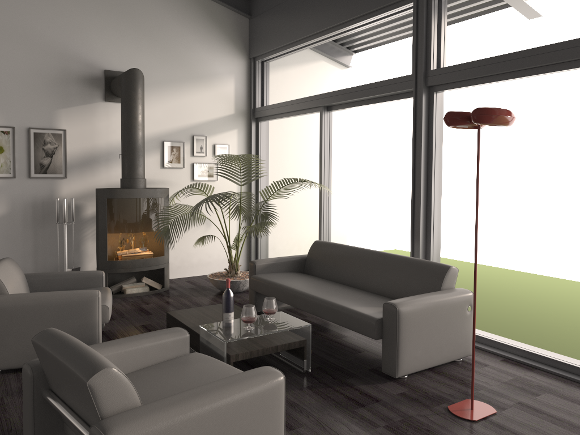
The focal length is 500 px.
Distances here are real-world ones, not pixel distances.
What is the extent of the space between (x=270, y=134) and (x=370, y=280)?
3605 mm

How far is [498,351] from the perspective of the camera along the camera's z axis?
3.99 meters

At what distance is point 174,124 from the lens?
6.67 m

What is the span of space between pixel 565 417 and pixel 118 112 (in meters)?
5.54

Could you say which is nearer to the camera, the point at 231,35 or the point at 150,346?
the point at 150,346

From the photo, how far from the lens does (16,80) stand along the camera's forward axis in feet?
18.5

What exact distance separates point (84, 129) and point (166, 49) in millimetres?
1500

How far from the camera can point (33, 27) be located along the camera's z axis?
5710mm

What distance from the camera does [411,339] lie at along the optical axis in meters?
3.46

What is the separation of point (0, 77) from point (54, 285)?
2698 mm

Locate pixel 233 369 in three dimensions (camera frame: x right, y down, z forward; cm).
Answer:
(-29, 87, 256)

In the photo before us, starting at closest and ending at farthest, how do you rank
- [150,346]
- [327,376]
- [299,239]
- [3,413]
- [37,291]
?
1. [150,346]
2. [3,413]
3. [327,376]
4. [37,291]
5. [299,239]

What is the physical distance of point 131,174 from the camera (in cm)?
575

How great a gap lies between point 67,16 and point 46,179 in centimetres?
192

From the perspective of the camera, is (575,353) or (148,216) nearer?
(575,353)

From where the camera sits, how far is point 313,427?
2801 mm

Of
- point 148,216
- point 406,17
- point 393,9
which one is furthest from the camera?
point 406,17

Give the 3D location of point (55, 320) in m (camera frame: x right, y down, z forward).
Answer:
(-1.67, 0.88, 3.58)

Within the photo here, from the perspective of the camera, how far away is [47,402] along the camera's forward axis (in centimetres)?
230

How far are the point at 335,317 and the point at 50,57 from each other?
4.49 metres

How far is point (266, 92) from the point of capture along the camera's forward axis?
23.8ft

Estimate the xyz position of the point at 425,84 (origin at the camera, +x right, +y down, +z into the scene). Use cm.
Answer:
(123, -103, 455)
